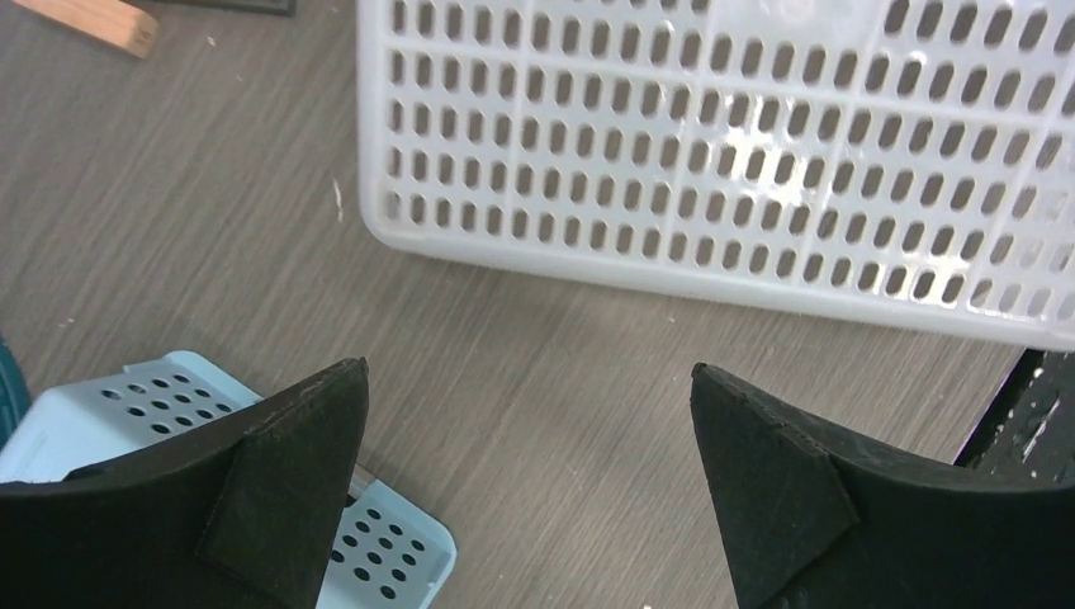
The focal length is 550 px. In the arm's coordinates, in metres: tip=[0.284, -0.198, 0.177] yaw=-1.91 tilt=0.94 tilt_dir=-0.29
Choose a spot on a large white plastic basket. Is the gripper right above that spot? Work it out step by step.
Large white plastic basket: at (792, 155)
Where the gripper would land: (549, 357)
Offset right in the image ≈ 0.084 m
Offset up in the image ≈ 0.069 m
Image right, in the arm's axes = (cos(yaw), sin(yaw)) = (cos(-1.91), sin(-1.91)) = (-0.333, -0.943)
Image up, in the arm's axes = (-sin(yaw), cos(yaw)) = (0.943, -0.333)
Move = offset right × image right + offset up × image up = 0.084 × (-0.333, -0.943) + 0.069 × (0.943, -0.333) = (0.037, -0.102) m
Goal = tip + move = (0.284, -0.198) + (0.037, -0.102) = (0.321, -0.300) m
Distance to move = √(0.037² + (-0.102)²) = 0.109 m
Lined up (within 0.02 m)? 0.109 ≥ 0.02, so no
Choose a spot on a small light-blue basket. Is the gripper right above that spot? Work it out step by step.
Small light-blue basket: at (95, 419)
Where the gripper would land: (549, 357)
Offset right in the image ≈ -0.196 m
Offset up in the image ≈ -0.027 m
Image right, in the arm's axes = (cos(yaw), sin(yaw)) = (cos(-1.91), sin(-1.91)) = (-0.333, -0.943)
Image up, in the arm's axes = (-sin(yaw), cos(yaw)) = (0.943, -0.333)
Move = offset right × image right + offset up × image up = -0.196 × (-0.333, -0.943) + (-0.027) × (0.943, -0.333) = (0.040, 0.194) m
Goal = tip + move = (0.284, -0.198) + (0.040, 0.194) = (0.324, -0.004) m
Distance to move = √(0.040² + 0.194²) = 0.198 m
Lined up (within 0.02 m)? 0.198 ≥ 0.02, so no
